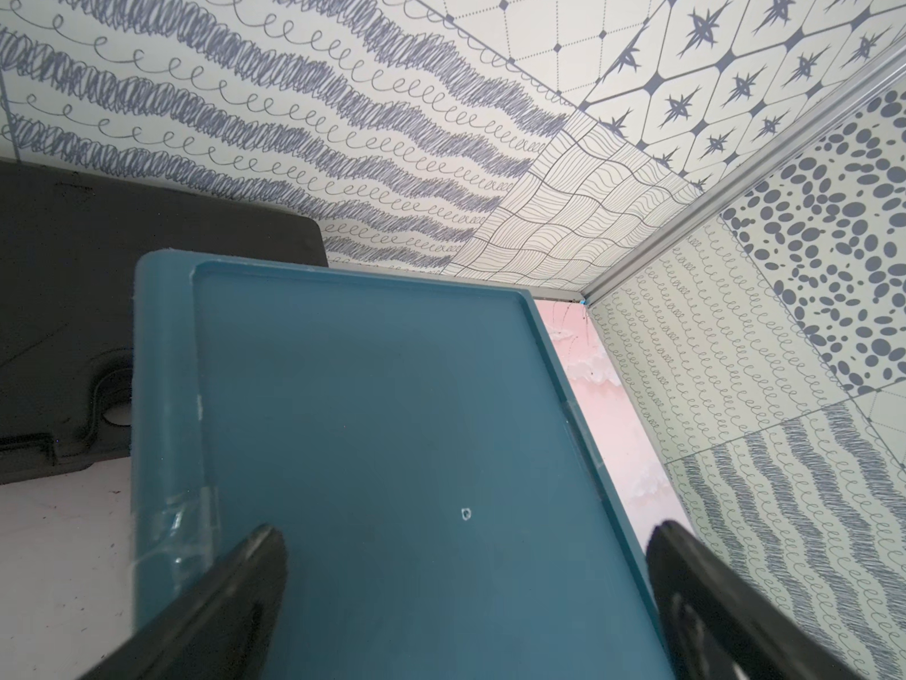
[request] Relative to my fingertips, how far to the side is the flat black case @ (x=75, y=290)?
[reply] left by 24.5 centimeters
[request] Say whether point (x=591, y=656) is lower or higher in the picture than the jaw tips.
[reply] lower
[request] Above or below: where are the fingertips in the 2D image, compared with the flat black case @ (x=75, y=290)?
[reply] below
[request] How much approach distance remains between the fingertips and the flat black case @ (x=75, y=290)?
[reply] approx. 16.2 centimeters
